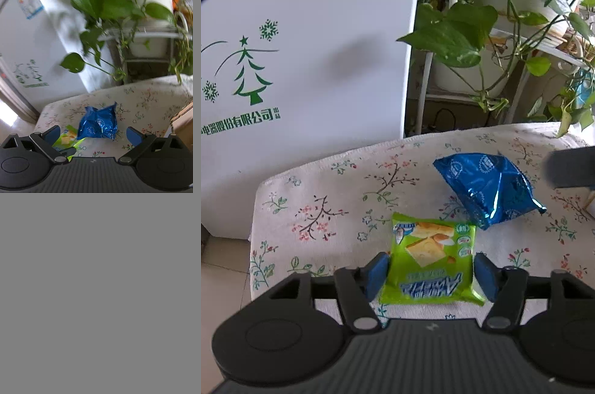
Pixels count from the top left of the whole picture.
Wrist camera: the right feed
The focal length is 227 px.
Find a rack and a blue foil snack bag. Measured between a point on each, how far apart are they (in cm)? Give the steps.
Rack: pixel (423, 96), depth ≈ 48.1 cm
Blue foil snack bag: pixel (486, 190), depth ≈ 17.9 cm
Gap in the image plane ≈ 24.5 cm
Depth gap = 48.1 - 17.9 = 30.2 cm
Straight-line distance = √(gap in the image plane² + depth gap²) = √(24.5² + 30.2²) = 38.9 cm
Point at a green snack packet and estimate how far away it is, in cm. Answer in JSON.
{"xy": [431, 260], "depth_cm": 12.9}
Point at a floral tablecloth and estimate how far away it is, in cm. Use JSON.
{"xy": [328, 197], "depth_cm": 20.6}
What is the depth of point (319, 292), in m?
0.082
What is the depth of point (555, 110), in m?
0.318
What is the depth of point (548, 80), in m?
0.381
